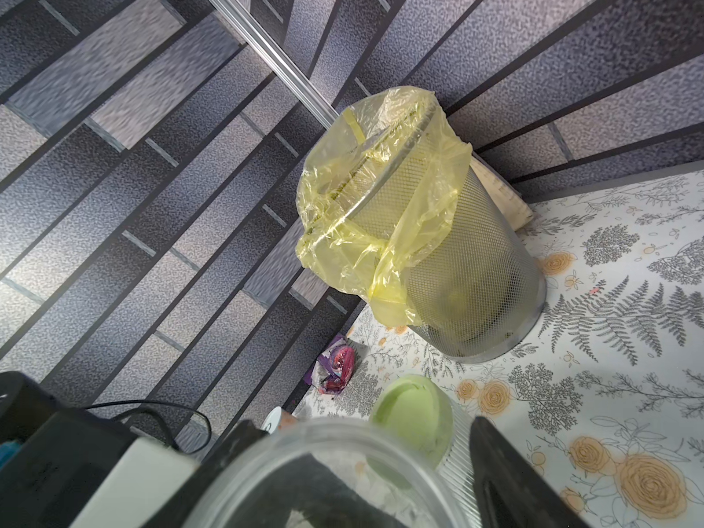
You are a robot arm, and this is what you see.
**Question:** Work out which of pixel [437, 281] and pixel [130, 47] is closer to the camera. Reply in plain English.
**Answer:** Pixel [437, 281] is closest.

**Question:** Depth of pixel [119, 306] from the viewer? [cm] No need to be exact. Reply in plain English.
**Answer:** Roughly 63cm from the viewpoint.

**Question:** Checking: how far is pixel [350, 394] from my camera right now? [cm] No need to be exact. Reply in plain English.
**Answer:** Estimated at 59cm.

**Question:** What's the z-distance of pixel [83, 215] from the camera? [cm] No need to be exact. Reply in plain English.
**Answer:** I'd say 60cm.

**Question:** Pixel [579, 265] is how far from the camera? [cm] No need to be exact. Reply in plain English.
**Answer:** 38cm or so.

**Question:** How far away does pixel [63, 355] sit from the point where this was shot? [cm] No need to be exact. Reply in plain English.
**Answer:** 59cm.

